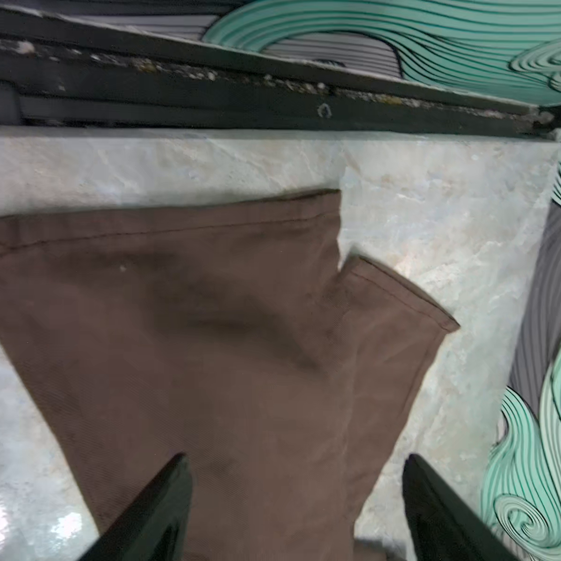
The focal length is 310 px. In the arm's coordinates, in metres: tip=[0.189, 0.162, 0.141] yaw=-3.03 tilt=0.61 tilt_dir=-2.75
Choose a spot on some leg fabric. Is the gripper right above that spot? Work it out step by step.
Leg fabric: at (195, 340)
Where the gripper would land: (175, 317)
Gap right in the image ≈ 0.007 m
Gap up in the image ≈ -0.013 m
Image right, in the arm's axes = (cos(yaw), sin(yaw)) = (cos(-3.03), sin(-3.03)) = (-0.994, -0.111)
Image up, in the arm's axes = (-sin(yaw), cos(yaw)) = (0.111, -0.994)
Move = gap right × image right + gap up × image up = 0.007 × (-0.994, -0.111) + (-0.013) × (0.111, -0.994) = (-0.008, 0.012) m
Target = tip + move = (0.189, 0.162) + (-0.008, 0.012) = (0.181, 0.174) m
Distance to move = √((-0.008)² + 0.012²) = 0.014 m
Lined up (within 0.02 m)? 0.014 < 0.02, so yes
